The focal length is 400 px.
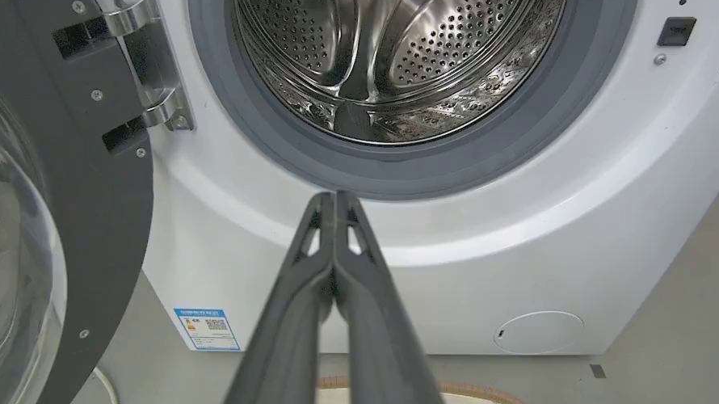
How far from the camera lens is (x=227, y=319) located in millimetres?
553

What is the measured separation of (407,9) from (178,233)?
0.351 meters

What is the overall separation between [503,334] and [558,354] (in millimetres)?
139

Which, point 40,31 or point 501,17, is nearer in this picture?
point 40,31

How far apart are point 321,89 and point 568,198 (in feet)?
0.958

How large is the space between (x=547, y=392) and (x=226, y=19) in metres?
0.625

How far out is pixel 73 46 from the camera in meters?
0.267

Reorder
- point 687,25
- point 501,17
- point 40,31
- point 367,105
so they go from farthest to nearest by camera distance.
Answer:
point 367,105, point 501,17, point 687,25, point 40,31

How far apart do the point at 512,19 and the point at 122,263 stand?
1.397 feet

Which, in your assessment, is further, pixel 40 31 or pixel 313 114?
pixel 313 114

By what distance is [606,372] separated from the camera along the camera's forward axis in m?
0.593

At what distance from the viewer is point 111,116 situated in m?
0.294

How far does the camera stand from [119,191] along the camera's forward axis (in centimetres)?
31.7

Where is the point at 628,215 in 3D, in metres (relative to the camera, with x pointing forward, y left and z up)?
(0.405, -0.271, -0.014)

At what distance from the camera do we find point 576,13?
33.5cm

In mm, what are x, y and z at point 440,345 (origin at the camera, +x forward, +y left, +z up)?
(571, -116, -206)

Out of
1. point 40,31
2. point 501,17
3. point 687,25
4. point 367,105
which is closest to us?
point 40,31

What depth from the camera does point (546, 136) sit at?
1.226 ft

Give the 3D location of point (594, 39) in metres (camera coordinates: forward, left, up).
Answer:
(0.319, -0.187, 0.130)

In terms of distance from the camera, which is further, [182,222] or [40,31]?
[182,222]

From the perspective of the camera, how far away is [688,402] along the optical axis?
0.556m

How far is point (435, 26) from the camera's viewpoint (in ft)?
1.358
